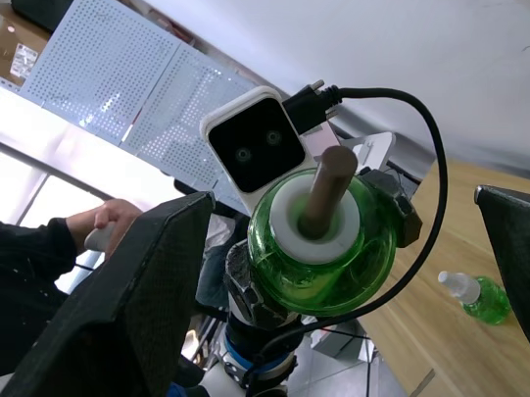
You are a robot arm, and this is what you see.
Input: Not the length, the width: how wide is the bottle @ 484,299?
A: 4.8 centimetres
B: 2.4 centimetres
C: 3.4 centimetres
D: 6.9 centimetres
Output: A: 4.8 centimetres
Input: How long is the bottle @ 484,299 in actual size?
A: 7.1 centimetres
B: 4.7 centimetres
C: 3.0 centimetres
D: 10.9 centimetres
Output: A: 7.1 centimetres
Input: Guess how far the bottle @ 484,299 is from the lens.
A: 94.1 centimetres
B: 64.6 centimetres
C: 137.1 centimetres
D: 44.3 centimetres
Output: D: 44.3 centimetres
